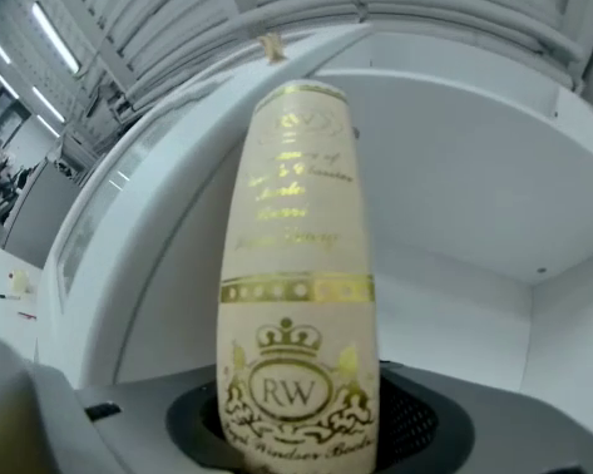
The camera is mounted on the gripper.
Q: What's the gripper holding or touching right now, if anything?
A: It seems to be holding a cream-coloured, tapered item with gold print and an RW crest.
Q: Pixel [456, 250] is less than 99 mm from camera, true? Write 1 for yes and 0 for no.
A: 0
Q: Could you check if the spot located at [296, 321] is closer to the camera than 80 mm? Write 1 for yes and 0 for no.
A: 1
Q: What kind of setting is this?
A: White panelled enclosure in an industrial-looking room.
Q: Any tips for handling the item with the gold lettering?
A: Grip gently, avoid scuffing the print.
